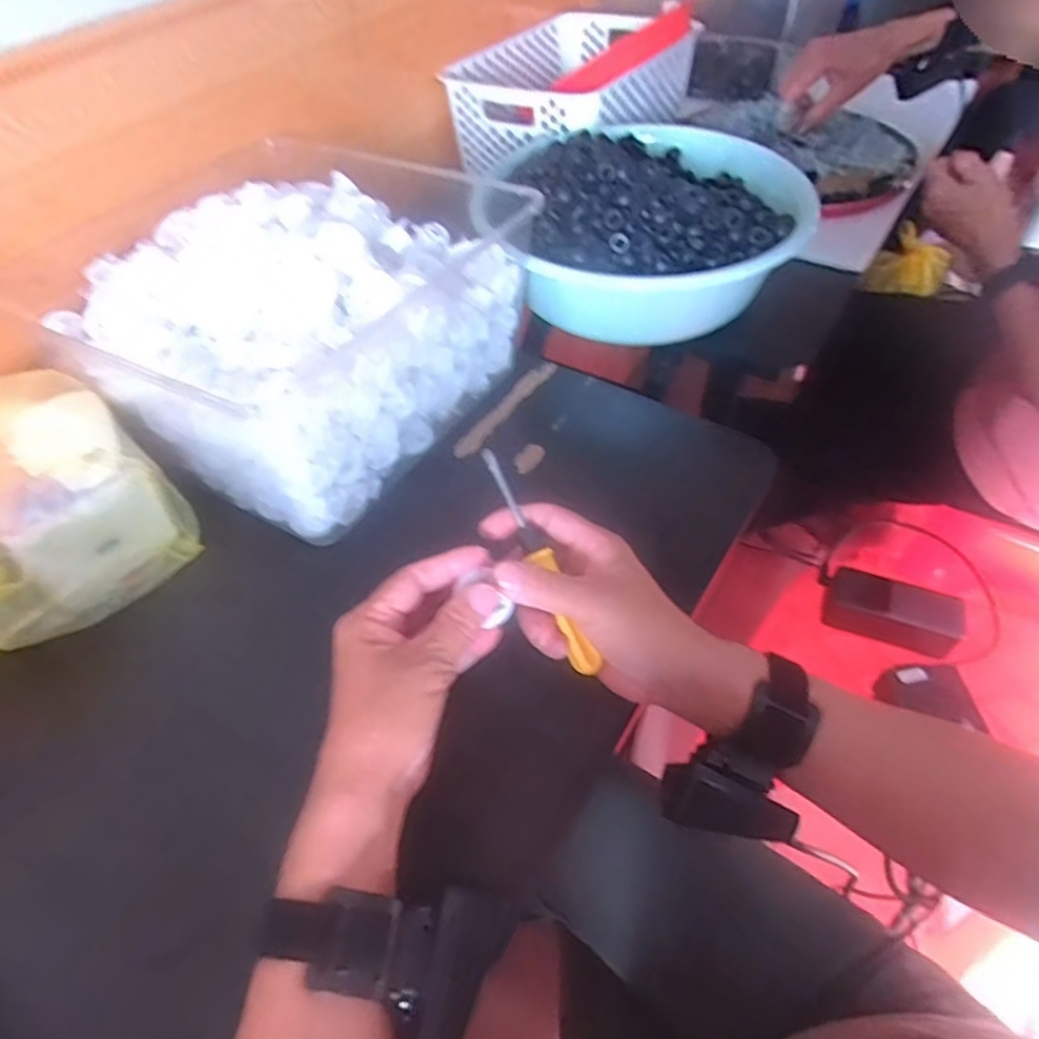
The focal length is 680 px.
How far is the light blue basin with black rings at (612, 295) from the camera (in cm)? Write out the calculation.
Edge pixels: (472, 219), (819, 219)
True span ~ 31.6 cm
Apparent span = 819 - 472 = 347 px
Depth = focal length * true span / apparent span = 680 * 31.6 / 347 = 61.9 cm
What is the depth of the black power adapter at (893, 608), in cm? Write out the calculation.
Edge pixels: (823, 592), (965, 633)
True span ~ 15.5 cm
Apparent span = sqrt((965 - 823)**2 + (633 - 592)**2) = 148 px
Depth = focal length * true span / apparent span = 680 * 15.5 / 148 = 71.2 cm
